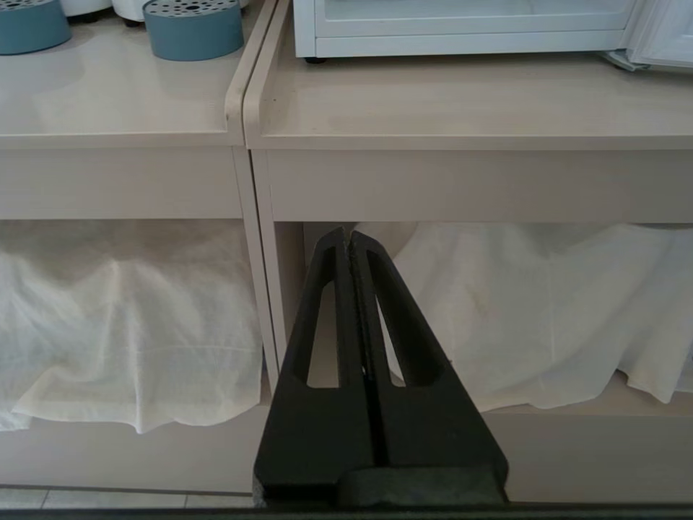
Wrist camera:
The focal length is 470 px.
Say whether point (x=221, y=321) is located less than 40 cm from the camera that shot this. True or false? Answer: False.
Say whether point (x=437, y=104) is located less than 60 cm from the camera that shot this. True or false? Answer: True.
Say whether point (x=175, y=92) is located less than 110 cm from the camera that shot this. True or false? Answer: True.
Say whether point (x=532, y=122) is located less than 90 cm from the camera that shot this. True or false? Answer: True.
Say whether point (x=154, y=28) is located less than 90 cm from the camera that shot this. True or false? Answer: True.
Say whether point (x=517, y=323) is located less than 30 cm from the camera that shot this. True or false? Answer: False.
